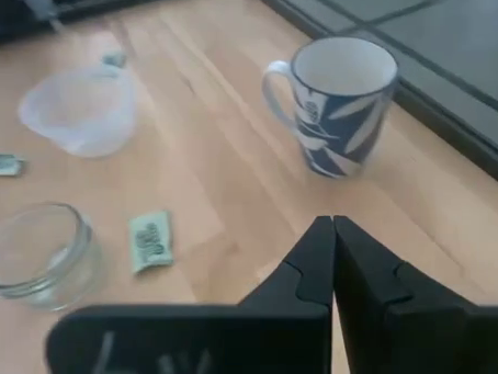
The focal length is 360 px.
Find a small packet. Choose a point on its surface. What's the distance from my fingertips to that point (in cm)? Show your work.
Where the fingertips would meet: at (329, 235), depth: about 10.9 cm
Small packet: at (149, 226), depth: about 31.3 cm
Ahead = object depth - fingertip depth = 31.3 - 10.9 = 20.4 cm
Right of the fingertips: about -13.8 cm
Down from the fingertips: about 2.7 cm
Straight-line distance = sqrt(ahead^2 + right^2 + down^2) = sqrt(20.4^2 + (-13.8)^2 + 2.7^2) = 24.8 cm
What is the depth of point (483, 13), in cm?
218.0
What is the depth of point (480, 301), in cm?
26.8
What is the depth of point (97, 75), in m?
0.39
